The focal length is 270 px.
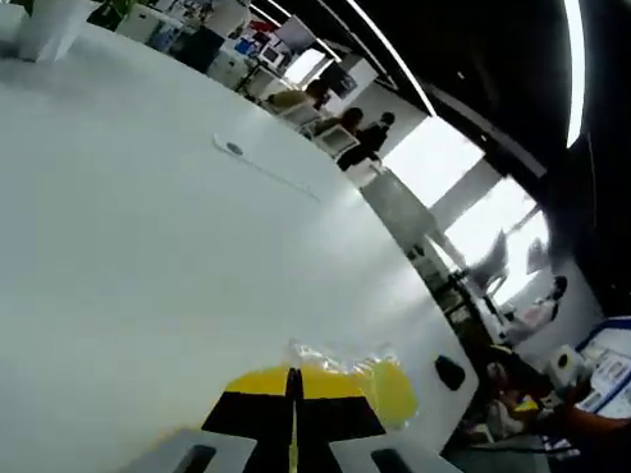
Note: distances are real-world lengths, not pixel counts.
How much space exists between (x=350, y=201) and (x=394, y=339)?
54.0cm

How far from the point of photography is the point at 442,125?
501.6cm

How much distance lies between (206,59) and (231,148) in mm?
2333

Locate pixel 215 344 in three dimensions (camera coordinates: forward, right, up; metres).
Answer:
(0.188, -0.076, -0.084)

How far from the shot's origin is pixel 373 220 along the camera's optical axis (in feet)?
3.053

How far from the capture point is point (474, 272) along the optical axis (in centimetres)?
84.9

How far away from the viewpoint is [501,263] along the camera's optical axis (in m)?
0.954

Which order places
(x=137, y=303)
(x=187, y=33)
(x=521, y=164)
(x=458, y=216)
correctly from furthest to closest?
(x=458, y=216), (x=521, y=164), (x=187, y=33), (x=137, y=303)

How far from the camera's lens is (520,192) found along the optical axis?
3.851 metres

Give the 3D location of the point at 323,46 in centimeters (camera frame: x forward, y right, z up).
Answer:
(600.8, 30.7, 511.7)

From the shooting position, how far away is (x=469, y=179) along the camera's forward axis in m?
4.531

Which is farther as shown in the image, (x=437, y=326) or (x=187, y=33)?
(x=187, y=33)

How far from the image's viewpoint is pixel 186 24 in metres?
1.909

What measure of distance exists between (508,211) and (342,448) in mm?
5245

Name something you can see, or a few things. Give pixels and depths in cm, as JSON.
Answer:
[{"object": "round yellow block", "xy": [393, 390], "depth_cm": 23.5}, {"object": "small round socket", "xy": [234, 147], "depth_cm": 49.5}]

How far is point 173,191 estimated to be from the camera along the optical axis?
0.901 feet

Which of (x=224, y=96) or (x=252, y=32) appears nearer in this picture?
(x=224, y=96)

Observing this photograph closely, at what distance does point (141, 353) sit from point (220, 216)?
0.199 meters
